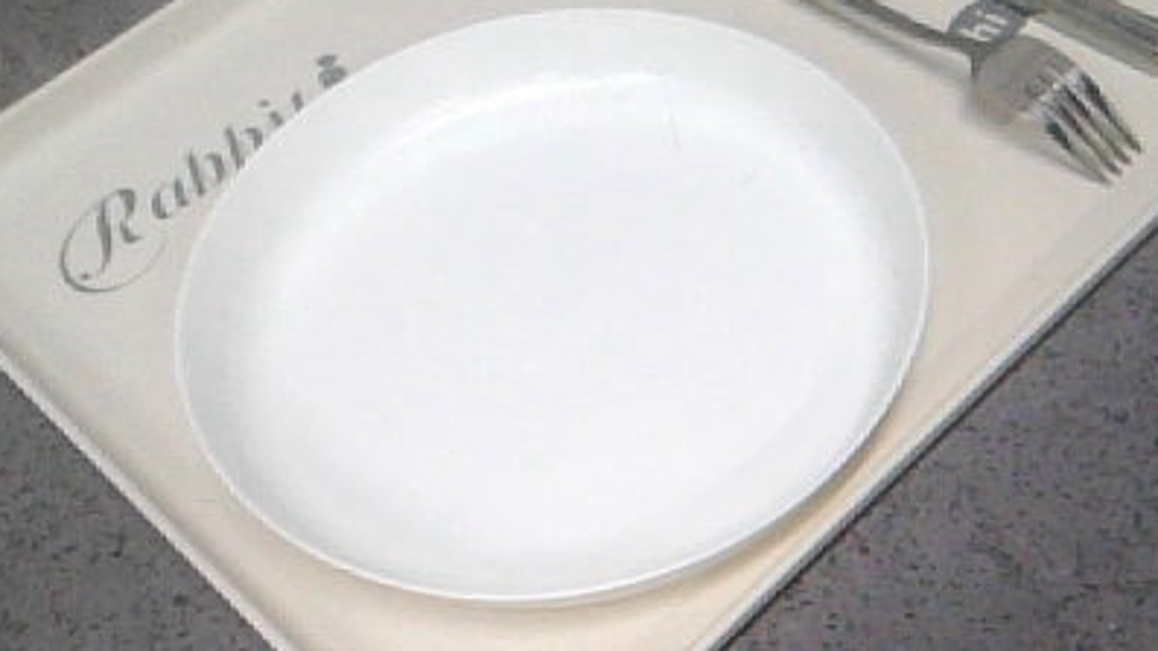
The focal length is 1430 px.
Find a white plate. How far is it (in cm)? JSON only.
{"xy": [549, 310], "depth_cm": 36.4}
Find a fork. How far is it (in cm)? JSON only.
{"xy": [1031, 80], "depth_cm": 37.3}
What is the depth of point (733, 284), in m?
0.363
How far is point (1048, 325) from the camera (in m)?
0.349
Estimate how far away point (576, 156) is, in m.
0.391
